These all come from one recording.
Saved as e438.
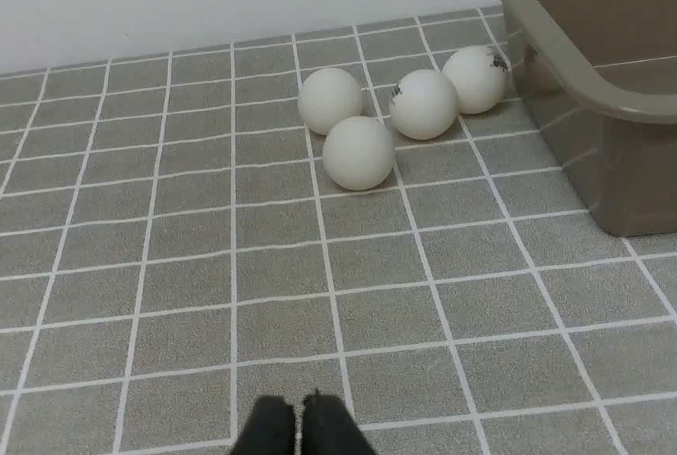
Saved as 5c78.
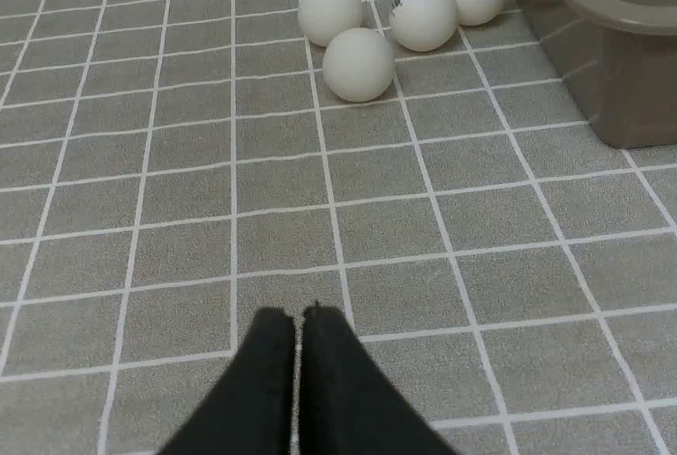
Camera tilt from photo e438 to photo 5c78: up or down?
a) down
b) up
a

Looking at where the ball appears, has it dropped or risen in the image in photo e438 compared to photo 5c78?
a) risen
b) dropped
b

